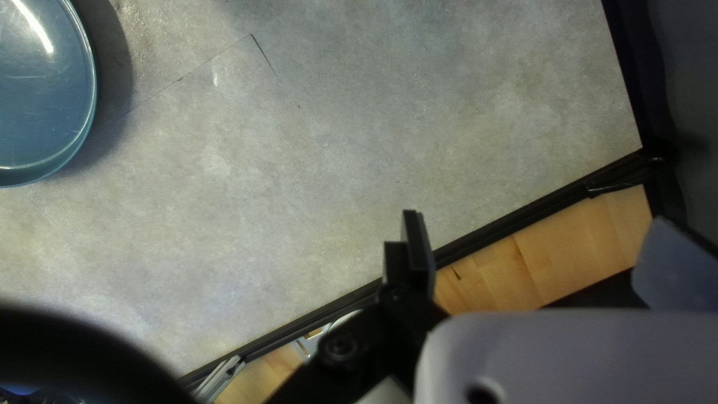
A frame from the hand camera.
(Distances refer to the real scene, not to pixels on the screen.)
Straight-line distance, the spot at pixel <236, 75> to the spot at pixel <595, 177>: 0.394 meters.
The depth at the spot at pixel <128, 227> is 0.442 meters.
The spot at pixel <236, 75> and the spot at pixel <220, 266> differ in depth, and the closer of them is the spot at pixel <236, 75>.
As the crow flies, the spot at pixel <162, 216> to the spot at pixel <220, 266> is 0.086 meters.
